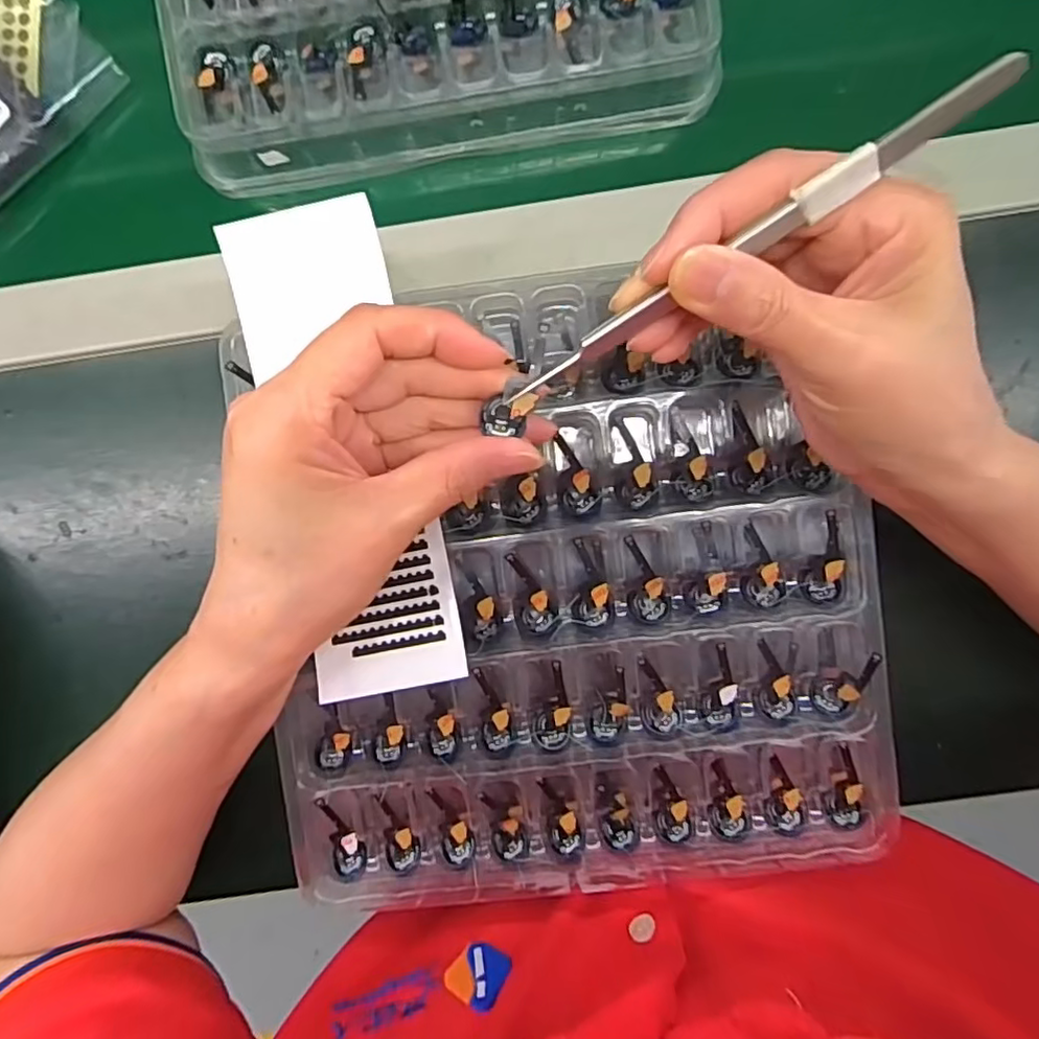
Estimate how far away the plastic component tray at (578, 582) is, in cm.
27.6
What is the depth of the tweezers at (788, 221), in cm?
18.4
